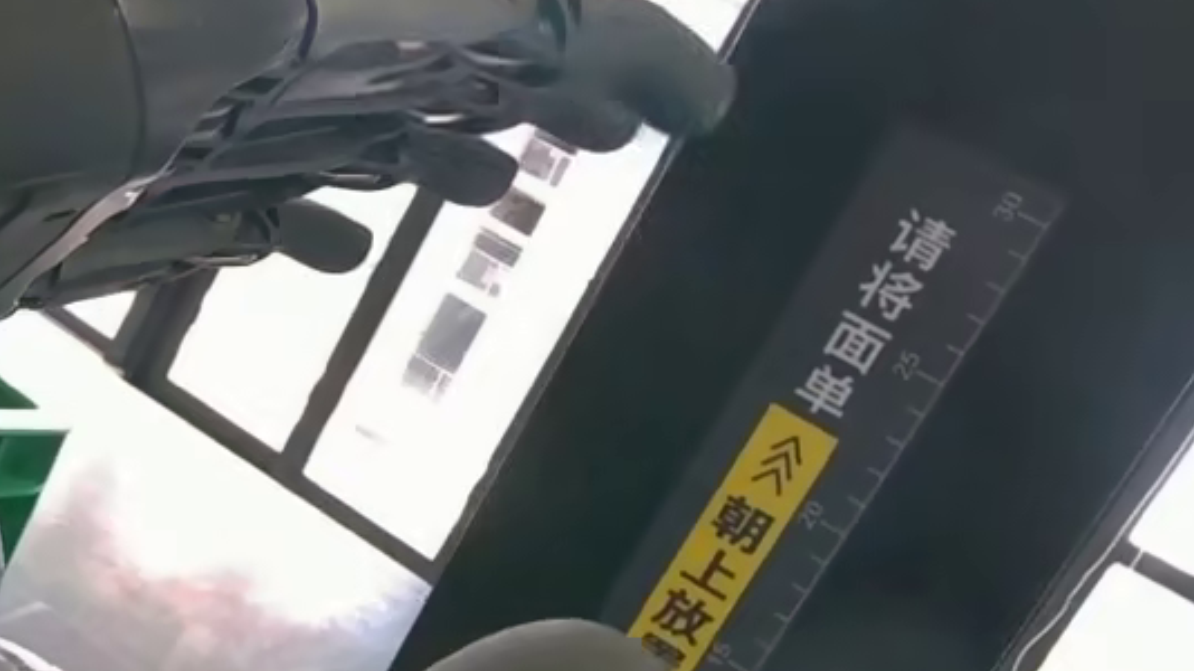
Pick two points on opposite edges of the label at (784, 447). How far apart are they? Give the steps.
Physical size ≈ 3.1 cm
Edges: (725, 410), (871, 502)
Apparent size = √((871 - 725)² + (502 - 410)²) = 173 px
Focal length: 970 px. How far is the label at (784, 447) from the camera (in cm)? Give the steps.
Depth = focal length × physical size / apparent size = 970 × 3.1 / 173 = 17.4 cm
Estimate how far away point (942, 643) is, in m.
0.17
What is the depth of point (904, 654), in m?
0.17
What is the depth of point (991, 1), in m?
0.17
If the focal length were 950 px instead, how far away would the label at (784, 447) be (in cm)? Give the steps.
Depth = focal length × physical size / apparent size = 950 × 3.1 / 173 = 17.0 cm
